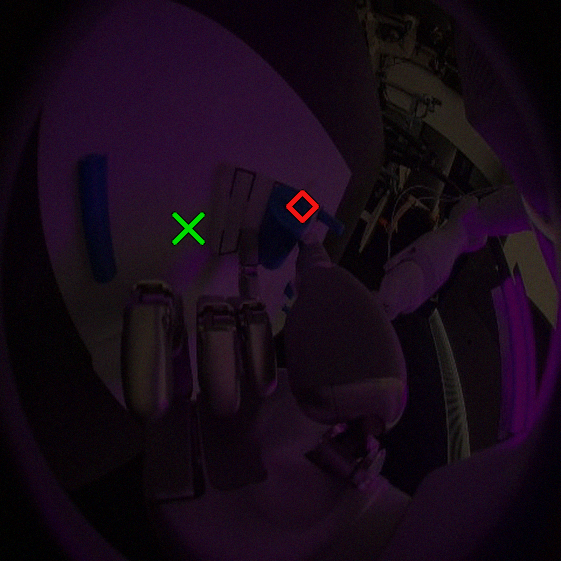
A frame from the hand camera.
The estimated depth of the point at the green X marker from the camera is 3.9 inches.
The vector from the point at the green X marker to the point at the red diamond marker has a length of 3.4 inches.
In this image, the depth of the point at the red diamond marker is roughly 4.8 inches.
